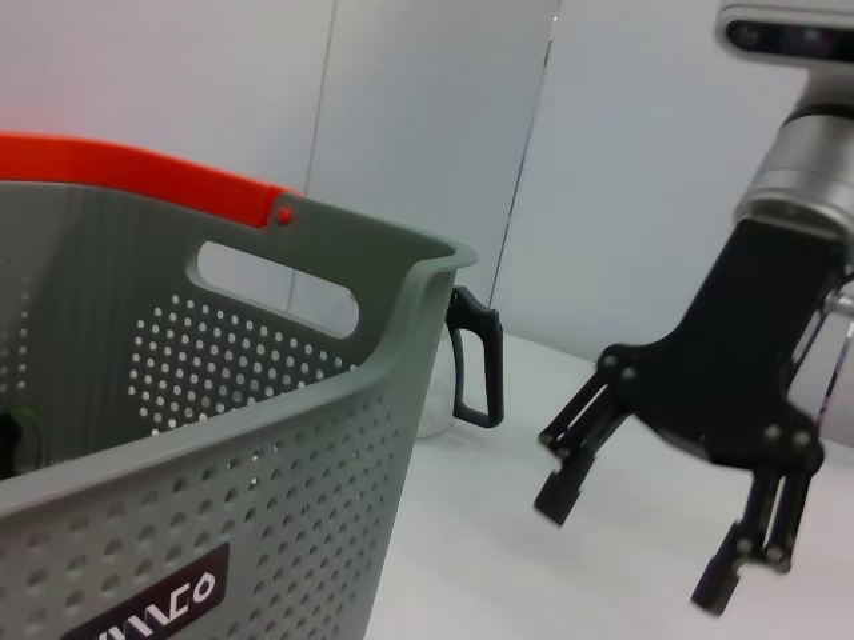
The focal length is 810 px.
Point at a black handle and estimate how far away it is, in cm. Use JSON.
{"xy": [467, 314], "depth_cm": 59.7}
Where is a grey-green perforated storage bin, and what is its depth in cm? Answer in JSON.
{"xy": [235, 526], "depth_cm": 24.4}
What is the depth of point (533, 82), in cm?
90.5
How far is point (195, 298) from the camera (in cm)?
44.2
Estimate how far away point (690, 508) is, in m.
0.60
